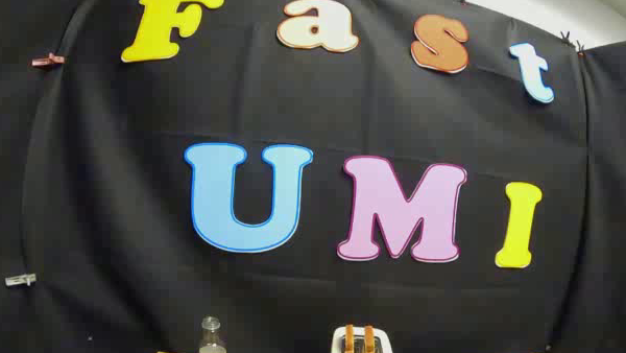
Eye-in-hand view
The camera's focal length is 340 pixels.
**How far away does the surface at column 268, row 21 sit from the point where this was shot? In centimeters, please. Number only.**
89.9

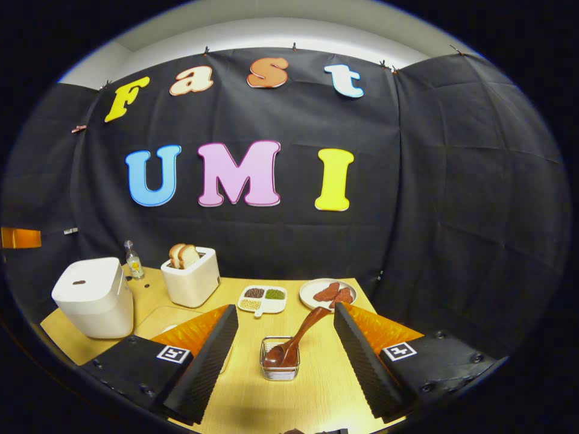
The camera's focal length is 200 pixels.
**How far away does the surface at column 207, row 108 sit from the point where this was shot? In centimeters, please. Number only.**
69.4

